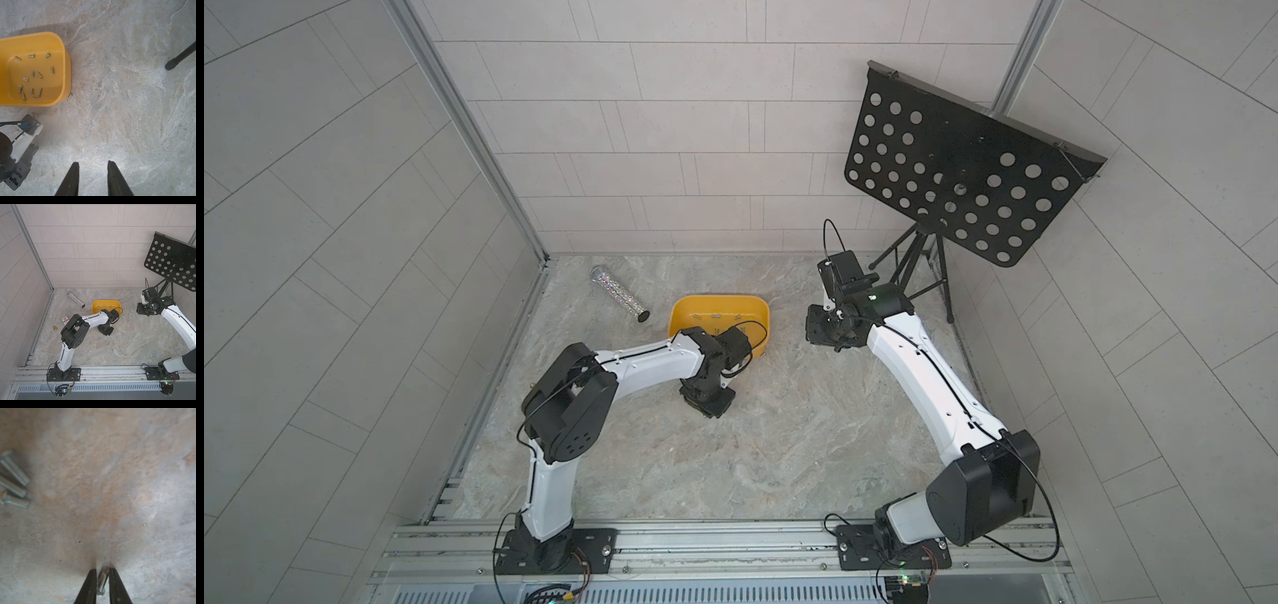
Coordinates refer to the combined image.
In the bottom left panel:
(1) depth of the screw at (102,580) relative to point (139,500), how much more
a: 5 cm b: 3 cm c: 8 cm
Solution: b: 3 cm
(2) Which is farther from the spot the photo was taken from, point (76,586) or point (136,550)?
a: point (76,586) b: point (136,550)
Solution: a: point (76,586)
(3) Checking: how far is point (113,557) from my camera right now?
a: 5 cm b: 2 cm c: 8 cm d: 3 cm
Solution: c: 8 cm
